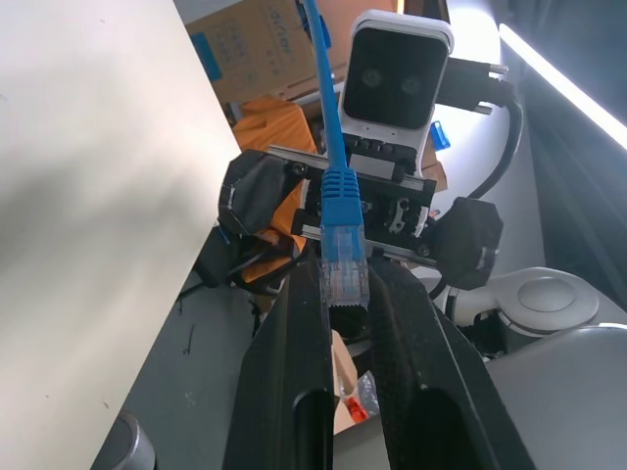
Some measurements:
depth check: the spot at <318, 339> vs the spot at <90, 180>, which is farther spot at <90, 180>
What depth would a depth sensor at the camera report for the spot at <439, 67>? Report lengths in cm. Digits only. 15.6
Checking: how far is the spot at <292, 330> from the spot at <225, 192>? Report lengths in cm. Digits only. 8.3
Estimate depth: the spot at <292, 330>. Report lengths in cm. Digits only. 6.8
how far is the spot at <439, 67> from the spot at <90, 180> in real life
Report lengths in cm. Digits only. 23.2
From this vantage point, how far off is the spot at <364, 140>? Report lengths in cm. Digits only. 17.7
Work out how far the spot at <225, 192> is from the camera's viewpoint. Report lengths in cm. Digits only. 13.9
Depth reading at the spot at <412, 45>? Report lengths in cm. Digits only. 15.3
